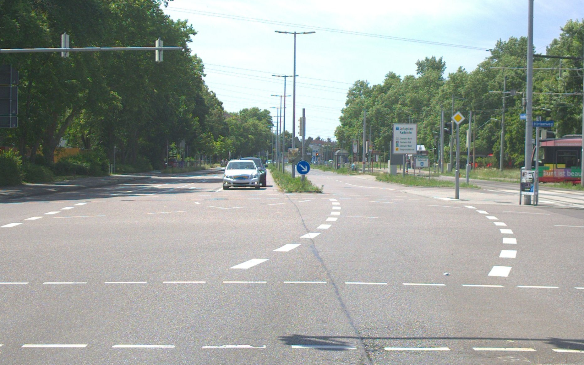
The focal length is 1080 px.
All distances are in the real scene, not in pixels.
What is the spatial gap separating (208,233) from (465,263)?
22.1 ft

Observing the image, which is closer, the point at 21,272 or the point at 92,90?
the point at 21,272

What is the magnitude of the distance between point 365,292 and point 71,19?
3860 cm

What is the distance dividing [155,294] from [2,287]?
182cm

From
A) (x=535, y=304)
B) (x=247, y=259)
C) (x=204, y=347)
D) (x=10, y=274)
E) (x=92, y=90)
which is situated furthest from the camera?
(x=92, y=90)

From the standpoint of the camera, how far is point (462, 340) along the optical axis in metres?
9.09

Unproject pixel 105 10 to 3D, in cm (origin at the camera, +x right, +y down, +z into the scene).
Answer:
(-855, -782, 4934)

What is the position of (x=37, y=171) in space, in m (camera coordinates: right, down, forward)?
(-14.66, -0.63, 62.03)

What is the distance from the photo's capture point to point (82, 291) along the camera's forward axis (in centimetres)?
1183

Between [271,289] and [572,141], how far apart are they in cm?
6479

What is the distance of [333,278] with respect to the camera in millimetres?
13239

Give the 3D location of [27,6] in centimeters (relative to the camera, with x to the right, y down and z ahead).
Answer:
(-1037, -686, 4220)

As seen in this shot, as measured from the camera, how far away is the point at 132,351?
8.33 m

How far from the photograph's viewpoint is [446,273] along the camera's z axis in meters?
14.4

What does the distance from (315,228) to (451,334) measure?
14.1 metres

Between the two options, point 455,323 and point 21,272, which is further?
point 21,272

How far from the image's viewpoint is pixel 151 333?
9108 millimetres

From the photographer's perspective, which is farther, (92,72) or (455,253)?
(92,72)

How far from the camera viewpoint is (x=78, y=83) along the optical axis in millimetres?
63997

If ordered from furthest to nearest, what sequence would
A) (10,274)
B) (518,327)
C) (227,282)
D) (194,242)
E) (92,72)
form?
(92,72), (194,242), (10,274), (227,282), (518,327)

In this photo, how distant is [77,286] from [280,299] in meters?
2.48

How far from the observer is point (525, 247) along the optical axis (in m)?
19.2

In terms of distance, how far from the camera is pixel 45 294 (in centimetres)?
1157
